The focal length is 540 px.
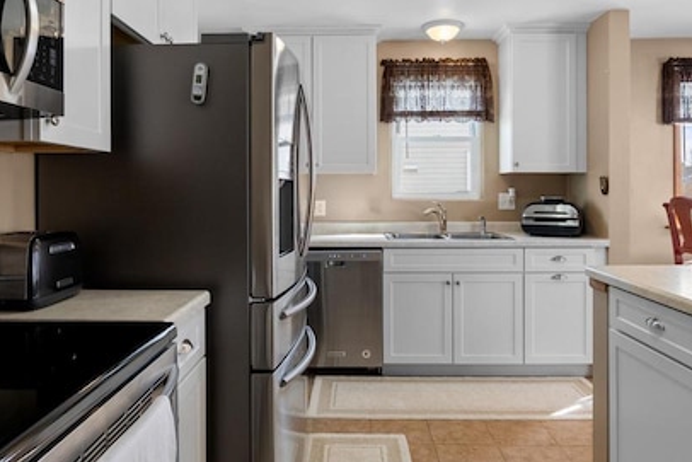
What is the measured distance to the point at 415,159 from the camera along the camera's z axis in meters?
4.16

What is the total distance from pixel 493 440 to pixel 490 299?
1012 millimetres

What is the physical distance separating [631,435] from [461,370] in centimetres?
163

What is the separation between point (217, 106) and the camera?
1.72 m

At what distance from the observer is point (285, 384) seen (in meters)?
1.87

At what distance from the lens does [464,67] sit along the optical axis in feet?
13.2

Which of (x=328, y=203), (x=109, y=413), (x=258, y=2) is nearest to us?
(x=109, y=413)

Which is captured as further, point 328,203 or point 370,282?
point 328,203

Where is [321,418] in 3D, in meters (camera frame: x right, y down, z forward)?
(-0.13, 0.99, 2.91)

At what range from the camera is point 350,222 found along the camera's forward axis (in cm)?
412

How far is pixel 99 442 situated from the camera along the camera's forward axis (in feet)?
3.17

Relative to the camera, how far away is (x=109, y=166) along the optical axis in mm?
1759

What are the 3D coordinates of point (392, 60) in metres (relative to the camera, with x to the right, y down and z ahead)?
(0.36, -1.32, 4.06)

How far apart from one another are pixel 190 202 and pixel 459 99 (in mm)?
2821

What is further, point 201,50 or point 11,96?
point 201,50

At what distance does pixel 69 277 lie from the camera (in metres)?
1.61

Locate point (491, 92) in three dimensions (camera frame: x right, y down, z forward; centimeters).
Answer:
(110, -105, 401)

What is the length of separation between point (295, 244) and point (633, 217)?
3271 mm

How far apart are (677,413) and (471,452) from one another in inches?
43.5

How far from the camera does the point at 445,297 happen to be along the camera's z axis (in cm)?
347

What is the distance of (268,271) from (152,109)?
0.66 meters

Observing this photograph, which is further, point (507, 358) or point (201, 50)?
point (507, 358)

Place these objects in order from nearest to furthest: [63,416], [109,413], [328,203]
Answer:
[63,416], [109,413], [328,203]
